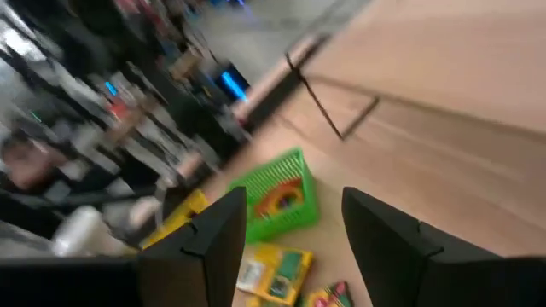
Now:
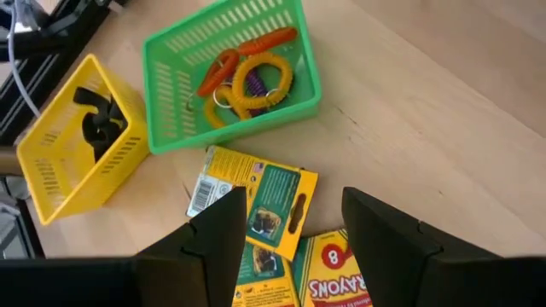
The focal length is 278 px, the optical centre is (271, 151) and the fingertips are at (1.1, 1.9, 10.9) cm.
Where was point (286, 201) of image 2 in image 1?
[293, 270]
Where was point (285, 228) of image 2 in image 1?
[291, 286]
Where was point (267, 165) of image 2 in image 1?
[285, 251]
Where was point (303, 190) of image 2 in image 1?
[302, 262]
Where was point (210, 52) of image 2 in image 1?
[262, 190]
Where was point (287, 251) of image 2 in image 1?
[290, 300]
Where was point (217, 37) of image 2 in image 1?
[266, 181]
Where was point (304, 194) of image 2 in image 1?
[302, 264]
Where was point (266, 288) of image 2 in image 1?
out of view
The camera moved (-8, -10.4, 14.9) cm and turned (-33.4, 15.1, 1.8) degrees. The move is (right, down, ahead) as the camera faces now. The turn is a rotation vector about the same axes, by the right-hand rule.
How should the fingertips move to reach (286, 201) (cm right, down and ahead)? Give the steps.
Same point in image 1: (293, 270)
Lens distortion: small
Corrected for the turn = (293, 270) rotated by (33.4, -15.1, -1.8) degrees = (219, 101)
Parallax in y = 101 - 201 = -100 px
Pixels from centre = 101 - 151 = -50 px
Depth = (focal length * move down - pixels from centre * move ahead) / parallax = (278 * (-10.4) - (-50) * 14.9) / (-100) = (-2891.2 - (-745)) / (-100) = -2146.2 / (-100) = 21.5 cm
Right of the camera = (x - centre x) * depth / focal length = (286 - 271) * 21.5 / 278 = 1.2 cm
Down from the camera = (y - centre y) * depth / focal length = (201 - 151) * 21.5 / 278 = 3.9 cm
Offset = (right, down, depth) - fingertips = (1.2, 3.9, 21.5) - (1.1, 1.9, 10.9) = (0.1, 2.0, 10.6) cm
Between the fingers? no
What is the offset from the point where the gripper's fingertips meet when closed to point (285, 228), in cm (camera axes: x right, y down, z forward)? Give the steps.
Same point in image 1: (291, 286)
Lens distortion: small
Corrected for the turn = (291, 286) rotated by (33.4, -15.1, -1.8) degrees = (218, 115)
Parallax in y = 115 - 228 = -113 px
Pixels from centre = 115 - 151 = -36 px
Depth = (focal length * move down - pixels from centre * move ahead) / parallax = (278 * (-10.4) - (-36) * 14.9) / (-113) = (-2891.2 - (-536.4)) / (-113) = -2354.8 / (-113) = 20.8 cm
Right of the camera = (x - centre x) * depth / focal length = (285 - 271) * 20.8 / 278 = 1.0 cm
Down from the camera = (y - centre y) * depth / focal length = (228 - 151) * 20.8 / 278 = 5.8 cm
Offset = (right, down, depth) - fingertips = (1.0, 5.8, 20.8) - (1.1, 1.9, 10.9) = (-0.1, 3.9, 9.9) cm
Between the fingers? no
